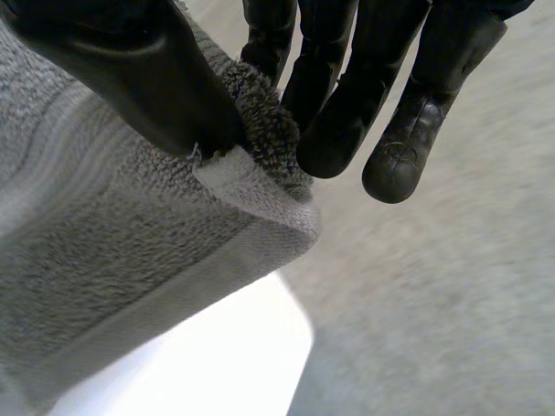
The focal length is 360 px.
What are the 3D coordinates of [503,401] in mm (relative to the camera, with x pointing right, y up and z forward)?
(423, -363, 674)

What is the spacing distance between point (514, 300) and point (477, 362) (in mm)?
142

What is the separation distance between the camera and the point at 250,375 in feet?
1.73

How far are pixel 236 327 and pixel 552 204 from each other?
53.5cm

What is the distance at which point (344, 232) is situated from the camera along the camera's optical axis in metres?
0.69

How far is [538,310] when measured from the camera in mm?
616

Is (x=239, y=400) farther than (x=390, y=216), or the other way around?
(x=390, y=216)

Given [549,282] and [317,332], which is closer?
[549,282]

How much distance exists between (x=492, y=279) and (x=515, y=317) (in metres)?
0.08

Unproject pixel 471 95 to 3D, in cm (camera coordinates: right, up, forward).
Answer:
(30.9, 17.9, 56.8)

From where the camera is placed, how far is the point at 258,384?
0.53 m

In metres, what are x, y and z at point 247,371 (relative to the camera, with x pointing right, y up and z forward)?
(-0.044, -0.238, 0.524)

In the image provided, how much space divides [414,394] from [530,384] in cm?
20.5

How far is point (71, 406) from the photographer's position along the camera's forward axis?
31.8 centimetres

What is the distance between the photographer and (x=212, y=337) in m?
0.50

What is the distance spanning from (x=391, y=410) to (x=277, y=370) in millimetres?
336

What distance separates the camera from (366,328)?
72.7 cm

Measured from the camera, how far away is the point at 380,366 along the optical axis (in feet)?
2.42

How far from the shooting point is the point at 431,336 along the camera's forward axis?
68.9 cm

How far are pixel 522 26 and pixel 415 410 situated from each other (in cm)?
71.9

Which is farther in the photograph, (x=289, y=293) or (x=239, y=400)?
(x=289, y=293)
